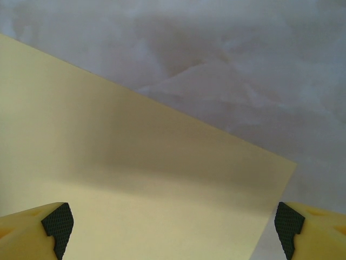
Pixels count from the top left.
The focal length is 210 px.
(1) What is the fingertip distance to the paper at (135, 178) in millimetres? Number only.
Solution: 33
